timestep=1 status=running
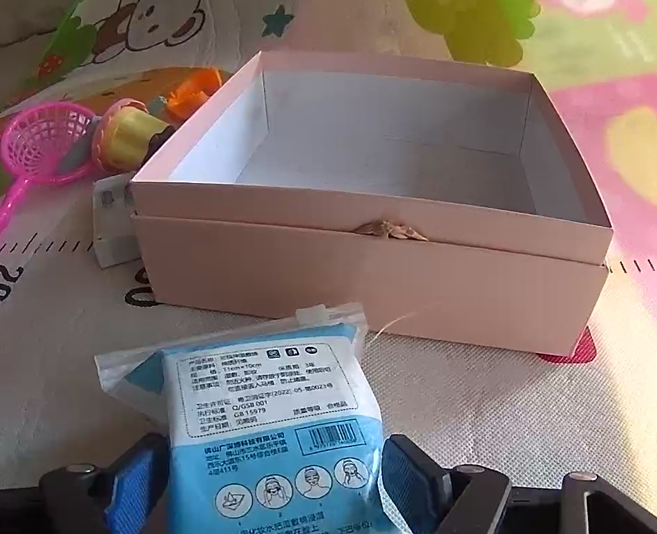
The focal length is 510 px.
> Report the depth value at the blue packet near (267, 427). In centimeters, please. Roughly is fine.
11 centimetres
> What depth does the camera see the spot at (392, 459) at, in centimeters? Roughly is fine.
11 centimetres
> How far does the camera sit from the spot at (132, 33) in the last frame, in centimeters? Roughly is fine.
71 centimetres
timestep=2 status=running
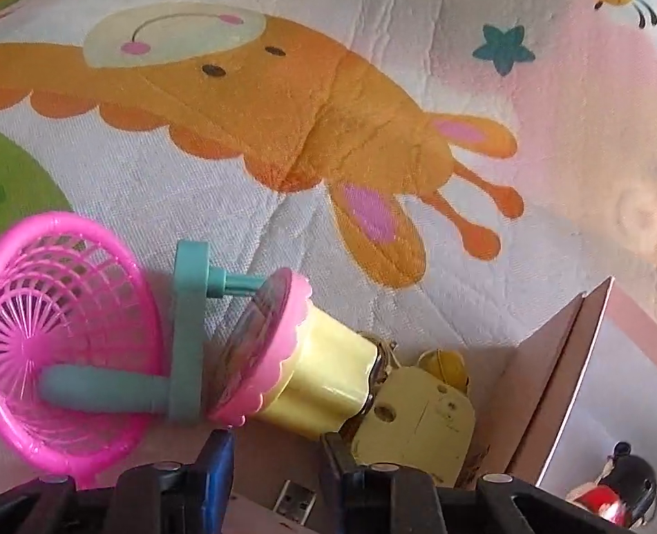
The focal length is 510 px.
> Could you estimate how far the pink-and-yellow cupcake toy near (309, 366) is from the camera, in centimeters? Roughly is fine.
15 centimetres
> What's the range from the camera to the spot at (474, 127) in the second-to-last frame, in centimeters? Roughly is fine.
35 centimetres
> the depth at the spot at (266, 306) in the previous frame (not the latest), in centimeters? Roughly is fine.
23 centimetres
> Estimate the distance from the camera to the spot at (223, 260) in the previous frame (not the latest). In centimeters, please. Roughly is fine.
22 centimetres
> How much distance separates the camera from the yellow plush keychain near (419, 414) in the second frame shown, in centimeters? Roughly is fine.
17 centimetres
